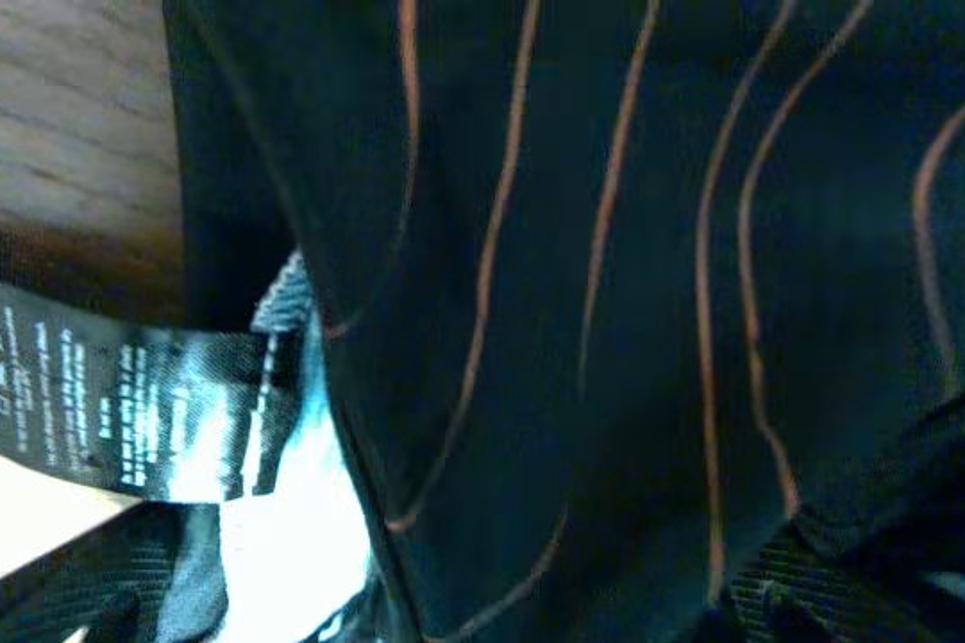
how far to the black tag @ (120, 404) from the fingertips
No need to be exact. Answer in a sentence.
The straight-line distance between the gripper tips and the black tag @ (120, 404) is 5 centimeters.
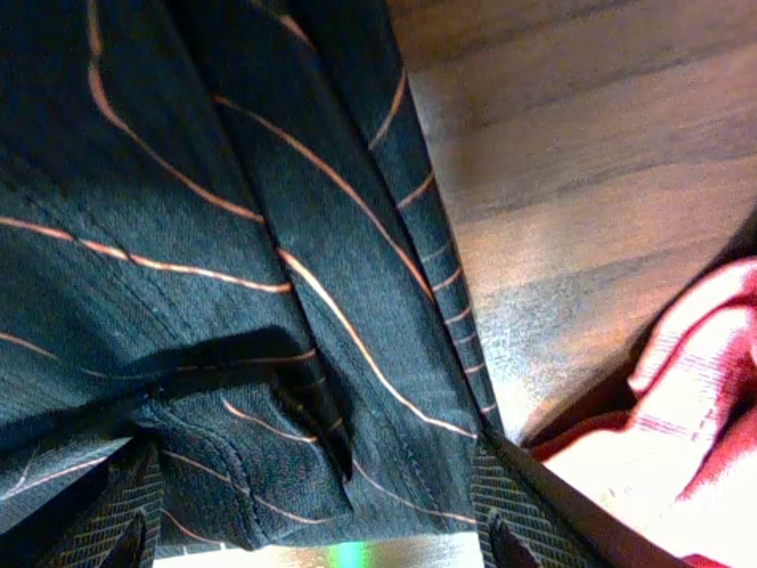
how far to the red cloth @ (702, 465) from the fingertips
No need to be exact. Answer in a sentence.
The straight-line distance between the gripper tips and the red cloth @ (702, 465) is 8 centimeters.
